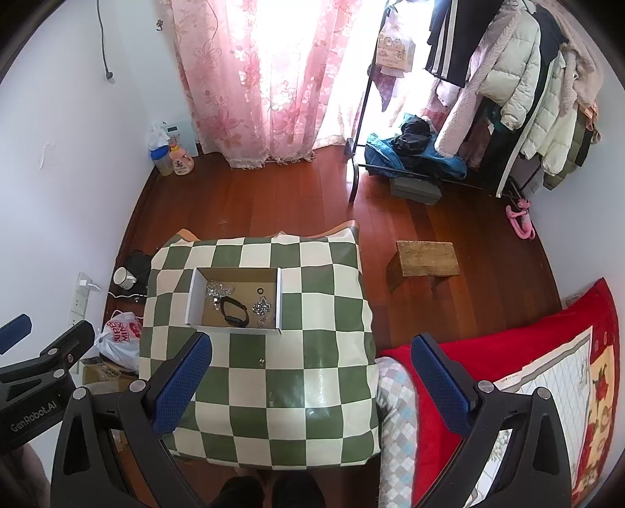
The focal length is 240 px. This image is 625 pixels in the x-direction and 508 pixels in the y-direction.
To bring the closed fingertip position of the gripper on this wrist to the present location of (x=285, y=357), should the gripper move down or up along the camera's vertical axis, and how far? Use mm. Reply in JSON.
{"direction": "down", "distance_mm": 144}

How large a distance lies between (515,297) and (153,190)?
7.726ft

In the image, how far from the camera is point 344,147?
1.445 m

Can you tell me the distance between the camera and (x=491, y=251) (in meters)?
1.174

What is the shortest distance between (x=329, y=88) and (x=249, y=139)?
52.4cm

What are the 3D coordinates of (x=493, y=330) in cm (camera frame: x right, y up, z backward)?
(95.1, -33.5, -95.9)

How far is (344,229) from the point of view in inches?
27.22

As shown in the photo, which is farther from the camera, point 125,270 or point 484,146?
point 484,146

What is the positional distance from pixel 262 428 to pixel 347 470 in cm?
58.3

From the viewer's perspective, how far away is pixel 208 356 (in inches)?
4.14

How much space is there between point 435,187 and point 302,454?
4.611ft

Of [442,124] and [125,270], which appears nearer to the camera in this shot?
[125,270]

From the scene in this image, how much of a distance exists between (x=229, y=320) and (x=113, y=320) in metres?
0.717

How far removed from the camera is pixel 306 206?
48.48 inches

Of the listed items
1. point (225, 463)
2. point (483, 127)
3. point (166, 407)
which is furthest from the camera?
point (483, 127)

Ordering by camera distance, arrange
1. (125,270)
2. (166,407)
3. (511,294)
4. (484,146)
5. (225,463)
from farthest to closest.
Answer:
(484,146) → (511,294) → (125,270) → (225,463) → (166,407)

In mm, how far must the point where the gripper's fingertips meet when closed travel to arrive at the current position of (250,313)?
383

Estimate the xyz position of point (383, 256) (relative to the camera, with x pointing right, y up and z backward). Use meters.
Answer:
(0.349, 0.044, -1.122)

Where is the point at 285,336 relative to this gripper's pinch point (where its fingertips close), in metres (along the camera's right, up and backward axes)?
(-0.051, -0.105, -0.341)

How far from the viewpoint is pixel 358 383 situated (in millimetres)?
462

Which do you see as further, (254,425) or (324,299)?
(324,299)

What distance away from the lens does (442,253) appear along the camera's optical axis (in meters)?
0.899

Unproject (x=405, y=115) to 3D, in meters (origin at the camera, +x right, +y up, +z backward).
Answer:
(0.588, 0.936, -1.203)

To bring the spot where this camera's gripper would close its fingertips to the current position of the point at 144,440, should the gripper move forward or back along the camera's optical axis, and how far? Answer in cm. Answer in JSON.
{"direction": "back", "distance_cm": 8.7}

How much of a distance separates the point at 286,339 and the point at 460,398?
0.428 metres

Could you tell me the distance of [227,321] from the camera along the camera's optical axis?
1.505ft

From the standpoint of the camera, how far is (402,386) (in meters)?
0.459
